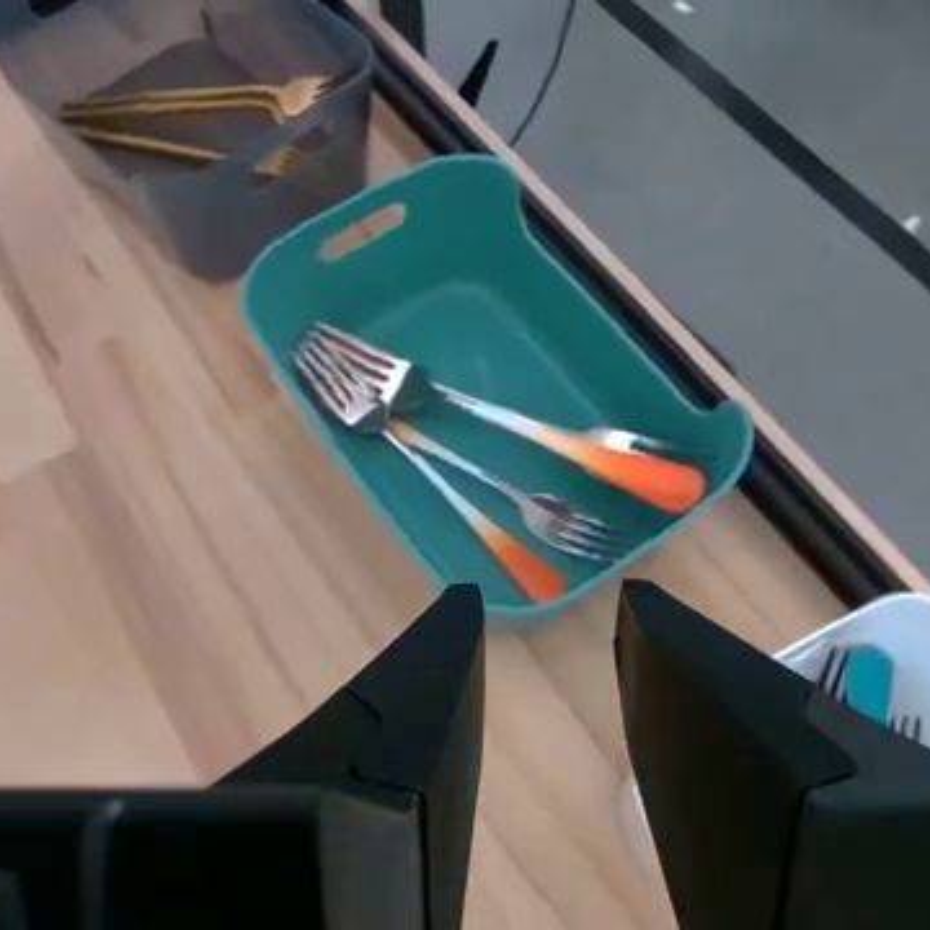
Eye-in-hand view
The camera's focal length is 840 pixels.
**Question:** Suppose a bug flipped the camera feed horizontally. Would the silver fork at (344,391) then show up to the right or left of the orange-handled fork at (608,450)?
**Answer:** right

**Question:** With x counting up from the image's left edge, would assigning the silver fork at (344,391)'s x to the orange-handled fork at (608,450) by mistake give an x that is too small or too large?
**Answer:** too small

